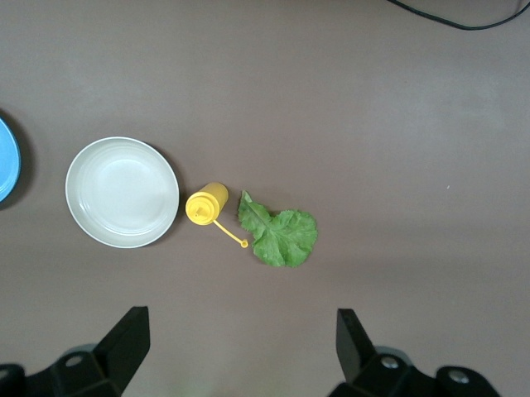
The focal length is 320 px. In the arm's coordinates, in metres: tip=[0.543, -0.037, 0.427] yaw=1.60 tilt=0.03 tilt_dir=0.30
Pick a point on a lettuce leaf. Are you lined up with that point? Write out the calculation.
Lettuce leaf: pixel (279, 236)
Spot straight below the gripper: (256, 198)
Error right in the image ≈ 0.040 m
Error up in the image ≈ -0.066 m
Image right, in the arm's axes = (cos(yaw), sin(yaw)) = (cos(1.60), sin(1.60)) = (-0.029, 1.000)
Image up, in the arm's axes = (-sin(yaw), cos(yaw)) = (-1.000, -0.029)
Move = error right * image right + error up * image up = 0.040 * (-0.029, 1.000) + (-0.066) * (-1.000, -0.029) = (0.065, 0.042) m
New position = tip + move = (0.543, -0.037) + (0.065, 0.042) = (0.608, 0.005) m
Distance to move = sqrt(0.065^2 + 0.042^2) = 0.077 m
Lined up (within 0.02 m)? 0.077 >= 0.02, so no
